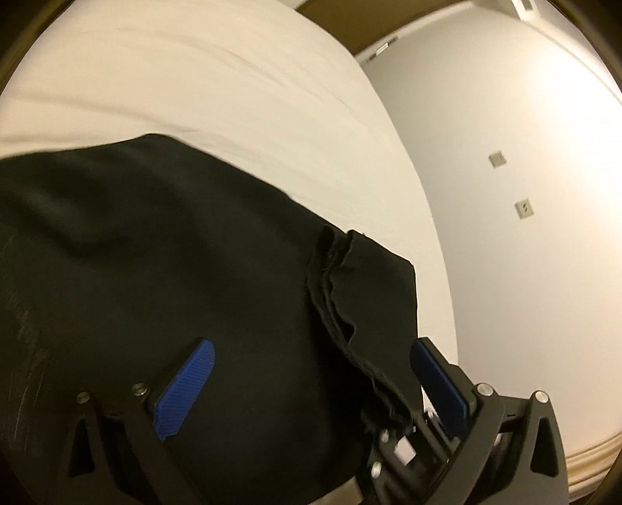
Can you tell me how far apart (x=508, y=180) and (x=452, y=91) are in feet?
3.214

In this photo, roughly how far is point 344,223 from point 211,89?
20.2 cm

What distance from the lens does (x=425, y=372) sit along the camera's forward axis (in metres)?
0.088

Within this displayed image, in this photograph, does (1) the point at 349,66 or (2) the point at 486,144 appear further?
(2) the point at 486,144

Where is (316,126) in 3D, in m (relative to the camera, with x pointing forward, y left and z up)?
(0.278, -0.001, 0.184)

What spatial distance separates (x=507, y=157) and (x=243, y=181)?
1727 millimetres

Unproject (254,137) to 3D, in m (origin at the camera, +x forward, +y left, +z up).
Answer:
(0.195, 0.056, 0.119)

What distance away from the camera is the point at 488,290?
117.3cm

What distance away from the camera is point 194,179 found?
0.132m

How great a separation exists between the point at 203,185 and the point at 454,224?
1.604 meters

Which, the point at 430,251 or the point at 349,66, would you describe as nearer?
the point at 430,251

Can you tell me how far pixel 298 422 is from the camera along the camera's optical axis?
0.139 metres

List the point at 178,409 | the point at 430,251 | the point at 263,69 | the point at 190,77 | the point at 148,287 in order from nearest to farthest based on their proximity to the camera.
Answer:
1. the point at 178,409
2. the point at 148,287
3. the point at 190,77
4. the point at 263,69
5. the point at 430,251

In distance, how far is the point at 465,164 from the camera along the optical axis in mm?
1320

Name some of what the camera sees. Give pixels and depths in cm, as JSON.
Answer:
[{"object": "pants", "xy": [155, 253], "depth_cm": 11.1}]

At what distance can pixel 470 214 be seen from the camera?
1.296m

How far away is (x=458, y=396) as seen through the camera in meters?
0.062

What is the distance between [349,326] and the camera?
194mm
